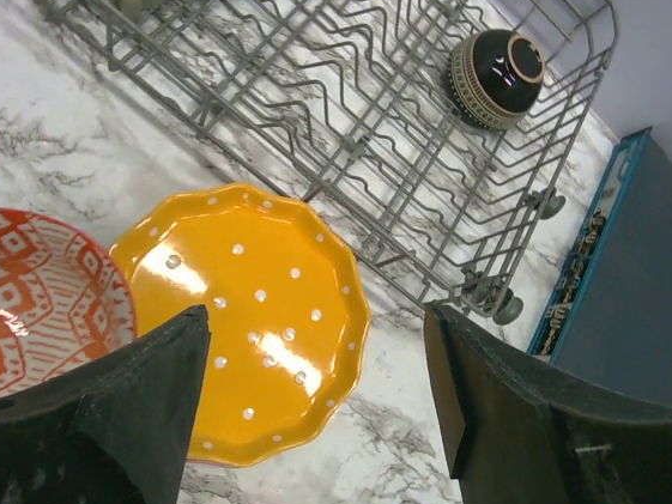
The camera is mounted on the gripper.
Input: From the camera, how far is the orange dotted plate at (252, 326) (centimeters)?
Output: 34.4cm
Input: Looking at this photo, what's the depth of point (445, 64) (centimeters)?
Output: 53.6cm
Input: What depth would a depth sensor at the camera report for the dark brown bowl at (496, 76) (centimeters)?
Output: 48.2cm
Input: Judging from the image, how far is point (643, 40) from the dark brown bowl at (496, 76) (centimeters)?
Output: 21.6cm
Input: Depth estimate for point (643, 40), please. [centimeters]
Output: 54.4cm
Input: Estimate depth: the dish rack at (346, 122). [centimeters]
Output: 46.7cm
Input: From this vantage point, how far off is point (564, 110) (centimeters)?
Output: 51.5cm
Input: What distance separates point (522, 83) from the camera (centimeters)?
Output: 48.4cm
